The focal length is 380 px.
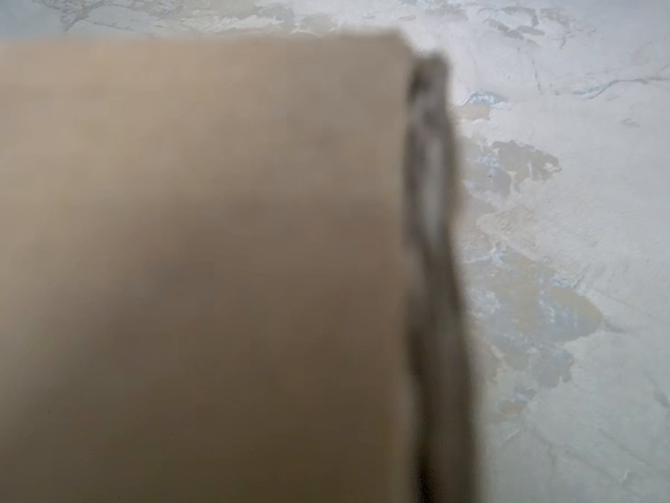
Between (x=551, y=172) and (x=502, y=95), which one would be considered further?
(x=502, y=95)

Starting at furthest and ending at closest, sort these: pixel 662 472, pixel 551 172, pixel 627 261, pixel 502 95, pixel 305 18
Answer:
pixel 305 18
pixel 502 95
pixel 551 172
pixel 627 261
pixel 662 472

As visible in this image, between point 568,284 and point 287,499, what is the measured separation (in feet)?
0.526

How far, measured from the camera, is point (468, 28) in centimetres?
26.9

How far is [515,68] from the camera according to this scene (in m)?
0.245

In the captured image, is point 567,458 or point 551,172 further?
point 551,172

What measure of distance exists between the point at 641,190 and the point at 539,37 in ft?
0.430

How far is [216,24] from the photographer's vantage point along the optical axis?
11.69 inches

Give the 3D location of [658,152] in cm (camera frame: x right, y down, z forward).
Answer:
(18.4, -5.3, 20.4)

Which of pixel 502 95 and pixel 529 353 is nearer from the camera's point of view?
pixel 529 353

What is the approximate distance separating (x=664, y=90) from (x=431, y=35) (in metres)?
0.153

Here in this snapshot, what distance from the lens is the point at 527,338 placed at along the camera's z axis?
0.544ft

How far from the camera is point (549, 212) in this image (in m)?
0.193

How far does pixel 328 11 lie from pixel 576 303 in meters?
0.262

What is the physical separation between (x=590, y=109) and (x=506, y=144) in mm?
62

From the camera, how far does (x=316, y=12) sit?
294 millimetres

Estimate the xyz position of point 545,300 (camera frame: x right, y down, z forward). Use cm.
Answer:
(9.8, 2.1, 17.3)

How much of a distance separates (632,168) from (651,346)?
9.6cm

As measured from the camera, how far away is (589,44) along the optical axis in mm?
250

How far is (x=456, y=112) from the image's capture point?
231 millimetres

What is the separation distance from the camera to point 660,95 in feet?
0.734

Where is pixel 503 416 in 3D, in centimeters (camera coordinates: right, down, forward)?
(6.9, 6.3, 15.3)

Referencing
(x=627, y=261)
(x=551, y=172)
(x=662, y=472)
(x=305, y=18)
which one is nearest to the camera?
(x=662, y=472)
